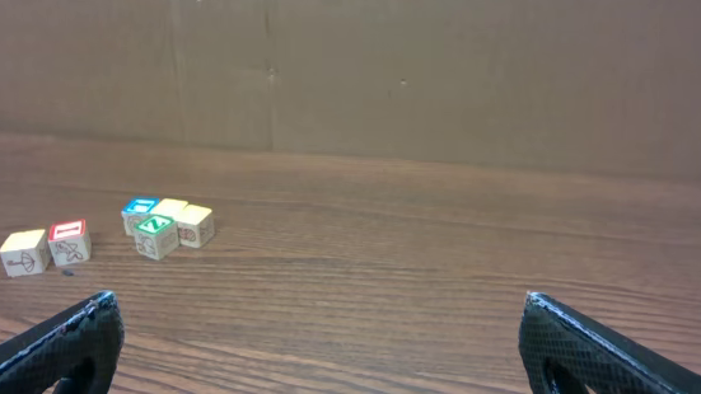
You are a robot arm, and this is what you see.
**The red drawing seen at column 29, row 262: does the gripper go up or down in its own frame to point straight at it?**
down

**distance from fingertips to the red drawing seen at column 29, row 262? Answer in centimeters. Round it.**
40 centimeters

